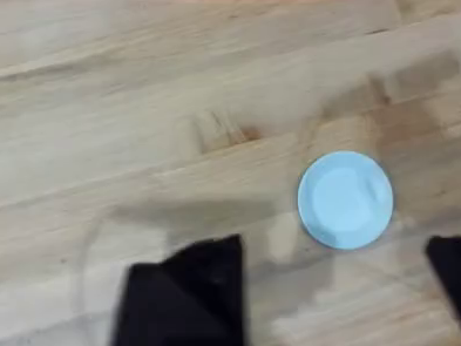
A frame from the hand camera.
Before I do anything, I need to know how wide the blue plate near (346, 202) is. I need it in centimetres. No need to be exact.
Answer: Approximately 11 centimetres.
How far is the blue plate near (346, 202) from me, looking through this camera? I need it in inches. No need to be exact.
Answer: Looks like 20 inches.
